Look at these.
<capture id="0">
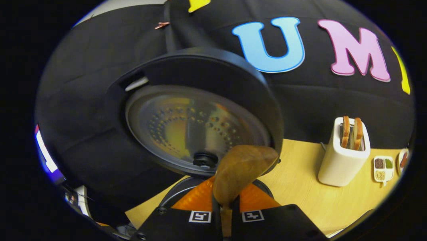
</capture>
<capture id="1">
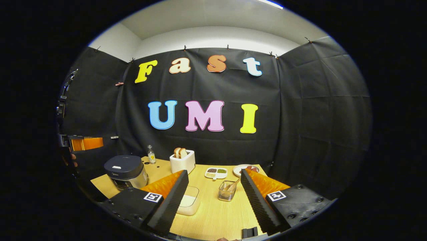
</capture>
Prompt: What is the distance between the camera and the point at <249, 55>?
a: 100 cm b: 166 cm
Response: a

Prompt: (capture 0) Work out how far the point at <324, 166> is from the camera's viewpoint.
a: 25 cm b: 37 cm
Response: a

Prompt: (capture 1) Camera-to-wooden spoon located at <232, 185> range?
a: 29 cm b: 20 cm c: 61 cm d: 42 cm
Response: d

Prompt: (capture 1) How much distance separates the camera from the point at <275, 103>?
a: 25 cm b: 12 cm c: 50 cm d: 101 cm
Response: d

